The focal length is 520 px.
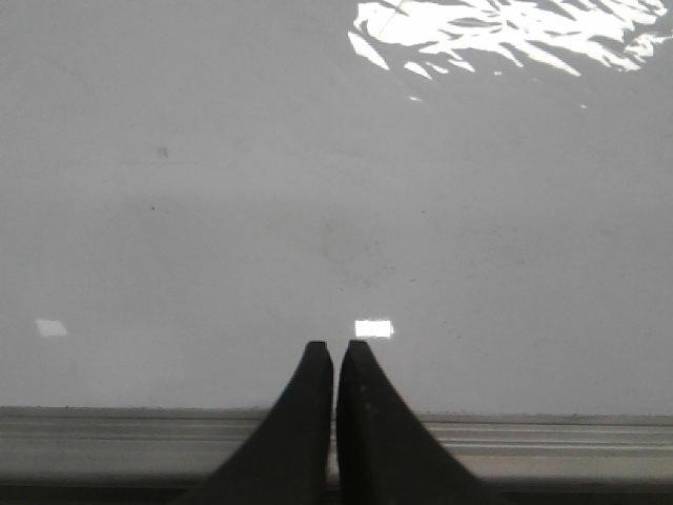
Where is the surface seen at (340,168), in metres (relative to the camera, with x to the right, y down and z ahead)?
(0.001, -0.021, 0.170)

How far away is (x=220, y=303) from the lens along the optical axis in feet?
0.52

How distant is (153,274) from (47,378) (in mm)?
40

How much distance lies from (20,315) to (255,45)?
111 millimetres

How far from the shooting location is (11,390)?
14.6 centimetres

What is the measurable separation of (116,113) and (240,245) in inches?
2.34

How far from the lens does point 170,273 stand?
0.16m

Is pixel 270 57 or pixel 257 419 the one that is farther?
pixel 270 57

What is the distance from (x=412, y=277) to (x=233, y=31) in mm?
101

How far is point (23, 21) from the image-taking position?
0.17 metres

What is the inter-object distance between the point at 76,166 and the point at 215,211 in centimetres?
4.6

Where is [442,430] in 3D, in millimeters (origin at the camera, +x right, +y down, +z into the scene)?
(29, 55, 143)

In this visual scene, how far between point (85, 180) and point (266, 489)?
0.434ft

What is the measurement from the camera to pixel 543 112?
0.18 meters

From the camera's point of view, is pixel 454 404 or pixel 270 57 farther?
pixel 270 57

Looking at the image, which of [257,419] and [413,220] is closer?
[257,419]

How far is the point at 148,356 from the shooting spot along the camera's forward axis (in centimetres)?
15.2

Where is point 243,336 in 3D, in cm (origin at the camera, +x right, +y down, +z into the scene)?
(-2.8, 3.1, 15.5)

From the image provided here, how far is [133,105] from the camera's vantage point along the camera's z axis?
16.9cm

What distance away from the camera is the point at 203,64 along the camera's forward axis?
0.17 metres

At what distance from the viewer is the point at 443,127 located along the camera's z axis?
0.17 meters
